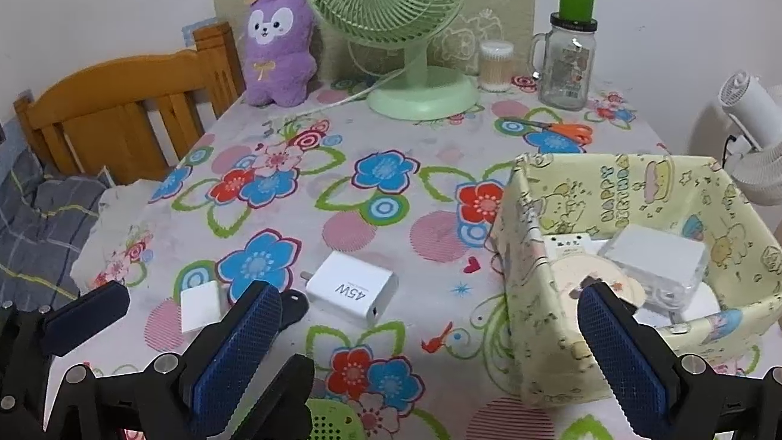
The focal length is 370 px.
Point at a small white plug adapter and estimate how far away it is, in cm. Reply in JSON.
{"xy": [198, 305], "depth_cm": 24.2}
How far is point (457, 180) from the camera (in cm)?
39.9
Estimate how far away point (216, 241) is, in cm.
33.1
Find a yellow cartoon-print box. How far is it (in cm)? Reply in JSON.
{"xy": [639, 274], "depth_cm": 23.4}
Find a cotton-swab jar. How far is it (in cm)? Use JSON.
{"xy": [495, 65], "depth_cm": 55.9}
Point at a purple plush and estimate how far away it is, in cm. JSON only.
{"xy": [276, 41], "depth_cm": 51.7}
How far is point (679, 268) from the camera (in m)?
0.219
